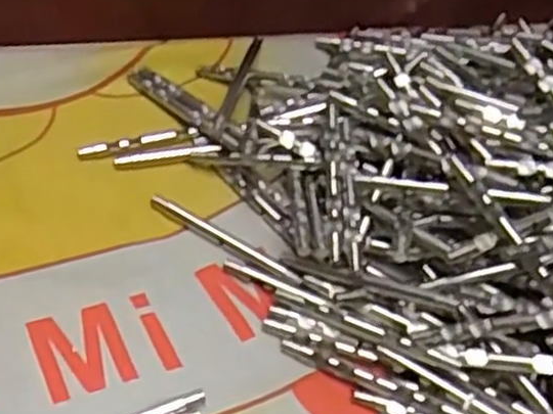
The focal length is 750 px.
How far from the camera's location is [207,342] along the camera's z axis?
269 millimetres

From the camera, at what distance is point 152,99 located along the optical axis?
332mm

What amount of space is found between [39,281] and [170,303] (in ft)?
0.165

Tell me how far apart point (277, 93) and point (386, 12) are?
0.257ft

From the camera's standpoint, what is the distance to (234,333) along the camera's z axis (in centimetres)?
27.3

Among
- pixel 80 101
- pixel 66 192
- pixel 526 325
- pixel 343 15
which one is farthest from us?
pixel 343 15

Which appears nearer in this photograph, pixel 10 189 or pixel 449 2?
pixel 10 189

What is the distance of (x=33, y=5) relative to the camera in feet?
1.072

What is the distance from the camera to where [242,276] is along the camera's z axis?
0.285 m

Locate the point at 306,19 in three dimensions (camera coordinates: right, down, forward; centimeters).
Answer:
(1.4, -9.1, 36.5)

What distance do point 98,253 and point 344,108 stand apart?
118mm

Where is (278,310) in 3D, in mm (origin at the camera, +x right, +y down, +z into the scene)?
(0, 38, 277)

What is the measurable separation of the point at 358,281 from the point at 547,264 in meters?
0.064

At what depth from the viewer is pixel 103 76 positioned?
338 mm

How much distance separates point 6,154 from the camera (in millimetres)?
307

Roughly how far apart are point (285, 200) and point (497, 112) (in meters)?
0.090

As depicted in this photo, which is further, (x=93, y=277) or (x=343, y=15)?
(x=343, y=15)

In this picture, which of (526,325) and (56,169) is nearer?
(526,325)

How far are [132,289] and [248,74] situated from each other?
116 millimetres

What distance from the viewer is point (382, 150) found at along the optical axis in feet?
1.000

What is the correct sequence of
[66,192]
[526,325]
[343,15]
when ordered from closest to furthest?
1. [526,325]
2. [66,192]
3. [343,15]

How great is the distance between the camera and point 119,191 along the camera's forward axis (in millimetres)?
300

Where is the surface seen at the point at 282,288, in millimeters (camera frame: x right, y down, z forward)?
(2, 31, 282)
